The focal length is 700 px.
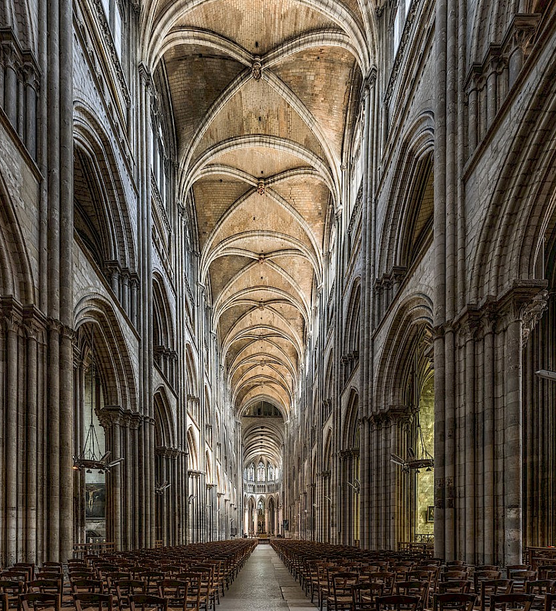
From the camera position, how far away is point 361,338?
84.9 ft

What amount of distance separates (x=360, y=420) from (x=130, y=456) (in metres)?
8.47

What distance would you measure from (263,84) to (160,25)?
26.1ft

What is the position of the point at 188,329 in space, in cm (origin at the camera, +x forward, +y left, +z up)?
(3727, 484, -128)

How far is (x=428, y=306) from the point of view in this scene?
56.5 ft

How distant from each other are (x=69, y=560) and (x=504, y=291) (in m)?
9.59

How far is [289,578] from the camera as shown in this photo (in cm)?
2147

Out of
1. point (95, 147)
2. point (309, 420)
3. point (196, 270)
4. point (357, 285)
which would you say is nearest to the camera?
point (95, 147)

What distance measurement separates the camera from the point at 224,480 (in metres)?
61.7

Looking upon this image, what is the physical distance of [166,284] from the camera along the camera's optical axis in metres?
29.4

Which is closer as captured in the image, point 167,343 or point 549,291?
point 549,291

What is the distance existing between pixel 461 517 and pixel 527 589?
6.40 meters

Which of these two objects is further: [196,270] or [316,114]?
[196,270]

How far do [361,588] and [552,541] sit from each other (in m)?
11.2

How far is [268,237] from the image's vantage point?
45.5 meters

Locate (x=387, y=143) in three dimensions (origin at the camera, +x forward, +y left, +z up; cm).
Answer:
(2168, -340, 502)

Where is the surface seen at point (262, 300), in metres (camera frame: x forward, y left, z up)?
(58.55, 1.29, 0.44)

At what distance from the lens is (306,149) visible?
35574 mm

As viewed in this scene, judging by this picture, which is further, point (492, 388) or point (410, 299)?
point (410, 299)

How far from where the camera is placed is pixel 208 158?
1411 inches

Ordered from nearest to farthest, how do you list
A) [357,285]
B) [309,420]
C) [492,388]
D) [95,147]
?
[492,388], [95,147], [357,285], [309,420]

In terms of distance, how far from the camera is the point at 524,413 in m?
18.0

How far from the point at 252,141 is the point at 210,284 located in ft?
56.7
